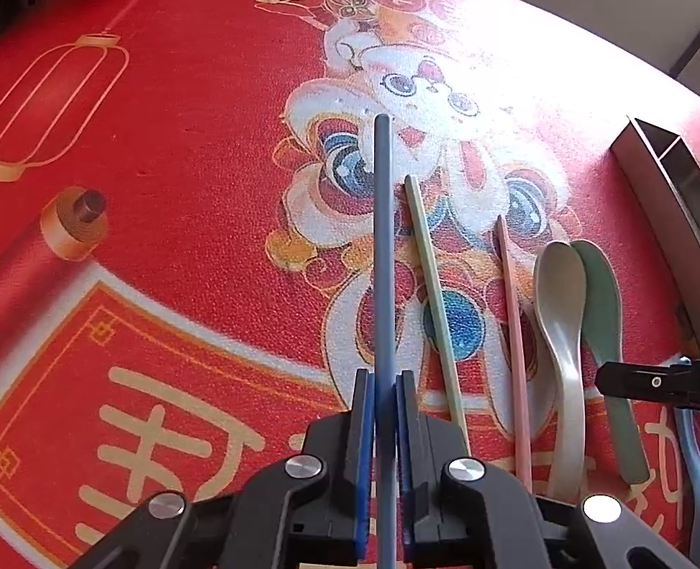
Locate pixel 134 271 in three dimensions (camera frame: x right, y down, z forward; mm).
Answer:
(-104, -5, 196)

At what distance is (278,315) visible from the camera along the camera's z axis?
0.204m

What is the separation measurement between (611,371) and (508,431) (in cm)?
6.6

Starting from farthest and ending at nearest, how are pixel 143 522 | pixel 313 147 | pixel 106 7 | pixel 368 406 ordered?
1. pixel 106 7
2. pixel 313 147
3. pixel 368 406
4. pixel 143 522

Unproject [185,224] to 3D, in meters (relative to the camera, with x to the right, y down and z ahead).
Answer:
(-0.084, -0.030, 0.215)

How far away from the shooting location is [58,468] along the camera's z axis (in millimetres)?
145

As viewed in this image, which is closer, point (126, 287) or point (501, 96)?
point (126, 287)

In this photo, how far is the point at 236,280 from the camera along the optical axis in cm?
20.7

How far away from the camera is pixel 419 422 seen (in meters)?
0.093

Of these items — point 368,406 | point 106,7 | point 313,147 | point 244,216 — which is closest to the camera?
point 368,406

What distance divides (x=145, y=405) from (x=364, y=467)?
0.128 m

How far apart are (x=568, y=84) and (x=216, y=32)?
351mm

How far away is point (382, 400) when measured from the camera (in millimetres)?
114

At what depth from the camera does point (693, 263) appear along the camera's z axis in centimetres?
26.3

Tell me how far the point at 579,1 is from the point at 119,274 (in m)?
1.455

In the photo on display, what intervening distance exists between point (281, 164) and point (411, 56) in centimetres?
17.9

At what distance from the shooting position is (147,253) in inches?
7.96

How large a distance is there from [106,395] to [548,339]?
0.216 meters

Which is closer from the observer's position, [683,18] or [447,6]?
[447,6]

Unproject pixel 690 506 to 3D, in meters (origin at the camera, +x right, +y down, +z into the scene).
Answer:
(0.212, 0.146, 0.193)

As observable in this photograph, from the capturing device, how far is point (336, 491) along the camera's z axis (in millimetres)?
74

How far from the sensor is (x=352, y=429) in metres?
0.089
